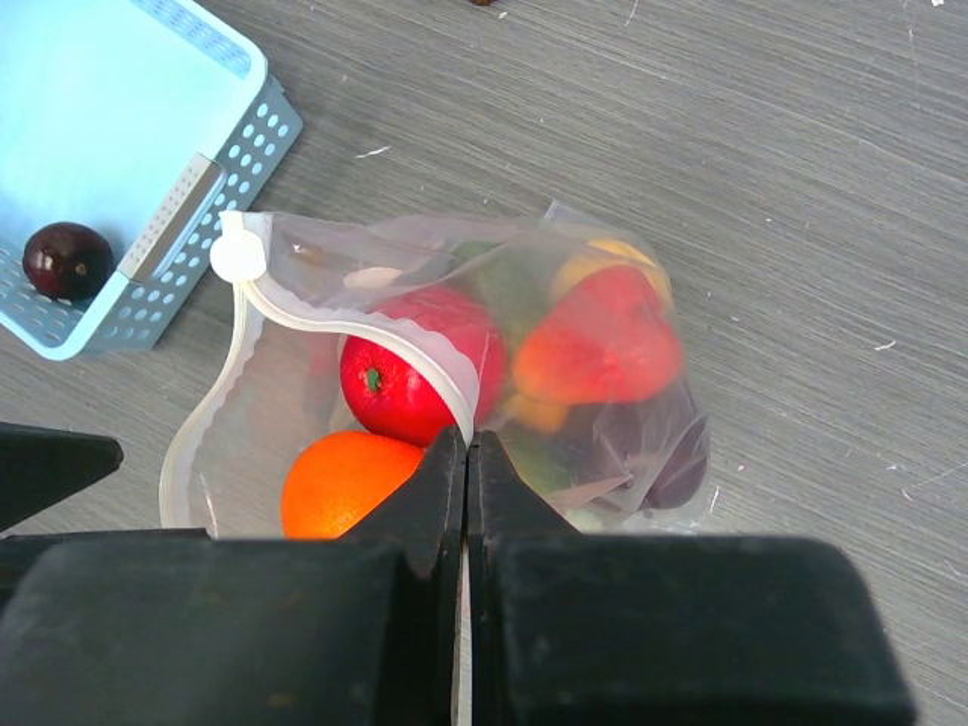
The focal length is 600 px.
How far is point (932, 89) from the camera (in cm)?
35.2
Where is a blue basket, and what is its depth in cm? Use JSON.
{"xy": [118, 89], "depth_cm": 41.6}
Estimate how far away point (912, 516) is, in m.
0.35
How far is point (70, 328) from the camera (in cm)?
36.4
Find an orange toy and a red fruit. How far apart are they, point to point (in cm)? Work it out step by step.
Orange toy: at (351, 469), depth ~ 25.1 cm
Red fruit: at (68, 260), depth ~ 37.4 cm
Gap across the image ~ 23.5 cm
Depth gap = 37.4 - 25.1 = 12.3 cm
Straight-line distance = sqrt(gap across the image**2 + depth gap**2) = sqrt(23.5**2 + 12.3**2) = 26.5 cm
